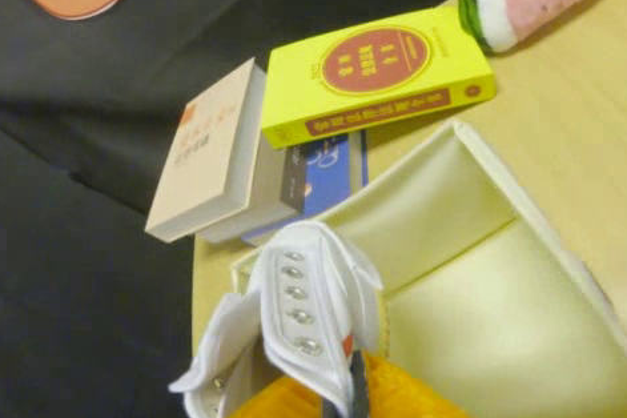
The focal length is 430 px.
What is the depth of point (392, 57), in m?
0.48
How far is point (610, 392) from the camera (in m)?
0.21
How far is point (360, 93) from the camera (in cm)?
46.0
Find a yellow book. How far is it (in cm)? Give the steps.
Position in the image: (392, 69)
Opposite edges: (264, 98), (479, 49)
Size in pixels = √((479 - 264)² + (98 - 49)²) = 221 px
Actual size ≈ 25.9 cm
Distance = focal length × actual size / size in pixels = 430 × 25.9 / 221 = 50.4 cm
